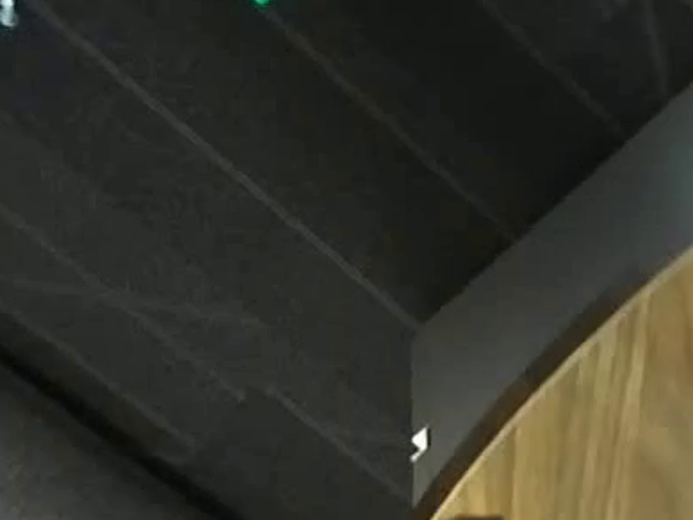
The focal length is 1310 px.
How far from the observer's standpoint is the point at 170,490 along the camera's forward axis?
4.501 feet

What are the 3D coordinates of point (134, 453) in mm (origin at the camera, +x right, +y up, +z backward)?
(-224, -212, -1481)

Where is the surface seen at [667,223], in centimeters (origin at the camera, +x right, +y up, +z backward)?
(25.0, 3.1, -100.9)

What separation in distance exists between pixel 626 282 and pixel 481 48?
1021 mm

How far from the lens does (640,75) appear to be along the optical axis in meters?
1.346

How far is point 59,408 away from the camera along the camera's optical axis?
4.681 feet

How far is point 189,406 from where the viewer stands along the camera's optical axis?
4.806 feet

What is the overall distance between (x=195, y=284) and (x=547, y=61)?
43.2 cm

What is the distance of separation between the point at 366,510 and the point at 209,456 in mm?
181

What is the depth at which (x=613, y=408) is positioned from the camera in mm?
354

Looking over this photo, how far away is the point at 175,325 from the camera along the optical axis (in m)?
1.440

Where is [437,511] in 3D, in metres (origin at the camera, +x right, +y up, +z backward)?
(0.025, -0.071, -0.365)

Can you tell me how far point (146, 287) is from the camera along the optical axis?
56.20 inches

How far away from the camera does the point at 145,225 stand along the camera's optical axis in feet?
4.622

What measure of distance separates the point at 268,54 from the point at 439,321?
1.030 feet

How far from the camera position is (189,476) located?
148.8cm

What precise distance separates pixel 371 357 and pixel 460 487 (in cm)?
107.8

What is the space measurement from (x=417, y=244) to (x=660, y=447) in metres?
1.051
